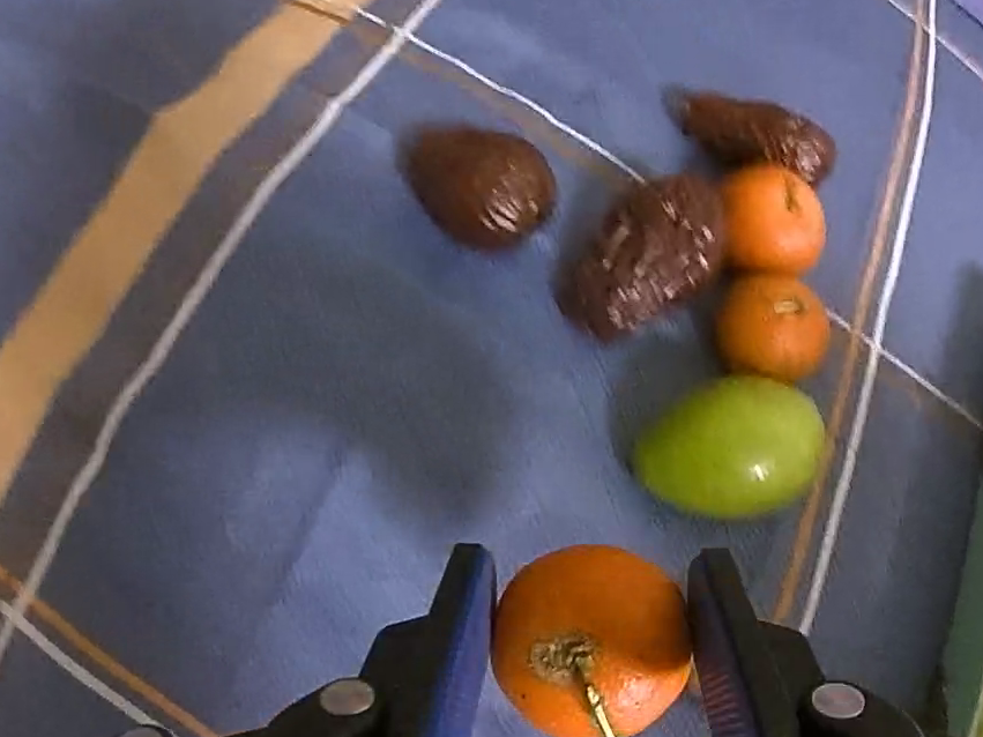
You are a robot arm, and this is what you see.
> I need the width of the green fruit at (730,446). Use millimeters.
54 mm
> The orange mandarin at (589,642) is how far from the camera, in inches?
4.1 in
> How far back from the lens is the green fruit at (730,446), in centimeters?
17.8 cm
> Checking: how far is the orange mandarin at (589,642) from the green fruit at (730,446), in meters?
0.086 m
